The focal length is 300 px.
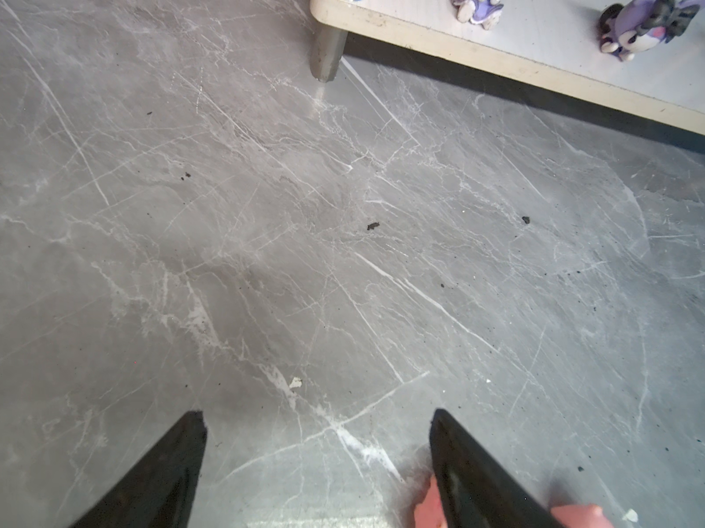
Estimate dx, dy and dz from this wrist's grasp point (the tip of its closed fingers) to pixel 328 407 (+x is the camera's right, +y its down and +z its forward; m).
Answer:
(-0.004, 0.033, 0.088)

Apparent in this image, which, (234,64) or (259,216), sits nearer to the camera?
(259,216)

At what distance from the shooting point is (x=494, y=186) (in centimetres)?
27.6

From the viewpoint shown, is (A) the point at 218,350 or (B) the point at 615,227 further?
(B) the point at 615,227

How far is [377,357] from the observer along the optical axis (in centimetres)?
20.1

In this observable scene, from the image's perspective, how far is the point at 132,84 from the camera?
0.636ft

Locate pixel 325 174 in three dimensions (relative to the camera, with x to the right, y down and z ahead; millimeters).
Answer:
(-22, -65, 225)

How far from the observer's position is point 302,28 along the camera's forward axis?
0.839 ft

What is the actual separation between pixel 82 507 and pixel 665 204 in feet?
1.705

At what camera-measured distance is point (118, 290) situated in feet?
0.524

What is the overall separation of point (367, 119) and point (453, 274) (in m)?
0.138

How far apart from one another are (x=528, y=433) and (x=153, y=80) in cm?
35.7

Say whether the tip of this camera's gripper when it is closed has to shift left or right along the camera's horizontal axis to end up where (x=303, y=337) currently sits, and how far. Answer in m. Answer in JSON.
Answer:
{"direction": "left", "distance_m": 0.020}

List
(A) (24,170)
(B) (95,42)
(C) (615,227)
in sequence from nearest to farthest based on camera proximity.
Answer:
(A) (24,170) → (B) (95,42) → (C) (615,227)

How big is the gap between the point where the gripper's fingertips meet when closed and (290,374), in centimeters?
9.1

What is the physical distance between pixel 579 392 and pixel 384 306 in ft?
0.533

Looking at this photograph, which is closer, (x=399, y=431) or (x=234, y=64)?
(x=399, y=431)

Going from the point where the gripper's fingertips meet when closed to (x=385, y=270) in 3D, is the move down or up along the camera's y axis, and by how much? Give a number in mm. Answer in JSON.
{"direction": "up", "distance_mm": 45}

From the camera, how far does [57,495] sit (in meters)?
0.130

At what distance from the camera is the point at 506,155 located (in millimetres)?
290

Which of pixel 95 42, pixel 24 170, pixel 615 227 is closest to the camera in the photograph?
pixel 24 170

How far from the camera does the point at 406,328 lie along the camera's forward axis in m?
0.213

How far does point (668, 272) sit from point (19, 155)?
0.526 metres

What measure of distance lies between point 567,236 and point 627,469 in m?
0.166

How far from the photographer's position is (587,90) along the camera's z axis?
251 mm

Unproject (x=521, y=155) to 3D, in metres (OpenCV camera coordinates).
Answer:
(0.155, -0.095, 0.296)

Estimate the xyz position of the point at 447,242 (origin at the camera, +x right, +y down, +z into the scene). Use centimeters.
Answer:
(7.3, -1.6, 24.4)
